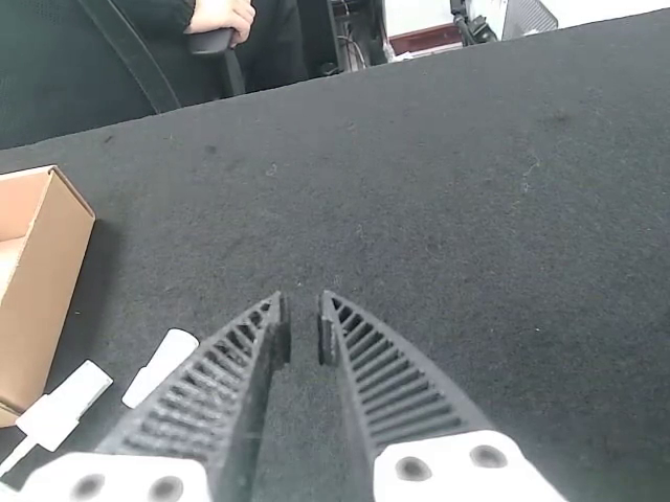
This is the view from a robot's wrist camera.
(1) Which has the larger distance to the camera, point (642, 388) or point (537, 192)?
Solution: point (537, 192)
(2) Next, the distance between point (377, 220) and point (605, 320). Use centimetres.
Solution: I get 14.9 cm.
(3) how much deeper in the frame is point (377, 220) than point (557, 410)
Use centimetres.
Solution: It's 10.1 cm farther away.
